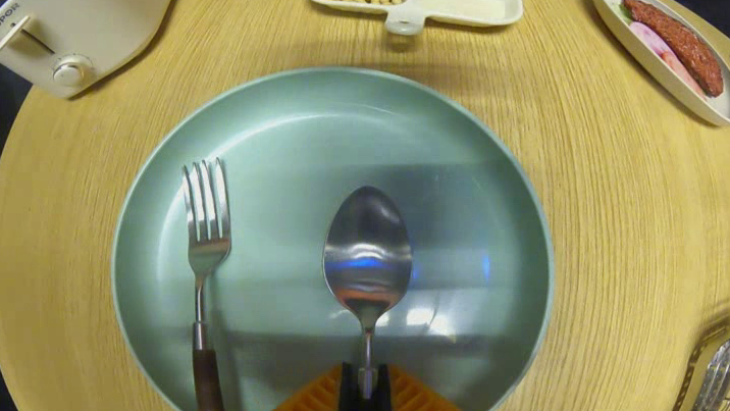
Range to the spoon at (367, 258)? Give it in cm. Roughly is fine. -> Around 14 centimetres
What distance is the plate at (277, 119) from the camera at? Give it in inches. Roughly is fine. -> Around 7 inches
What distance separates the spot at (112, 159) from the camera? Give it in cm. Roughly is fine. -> Around 18 centimetres
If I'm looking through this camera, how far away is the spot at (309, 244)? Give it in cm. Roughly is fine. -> Around 16 centimetres
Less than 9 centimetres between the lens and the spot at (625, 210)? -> No
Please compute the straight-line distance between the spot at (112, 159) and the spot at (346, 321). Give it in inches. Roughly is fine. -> Around 8 inches
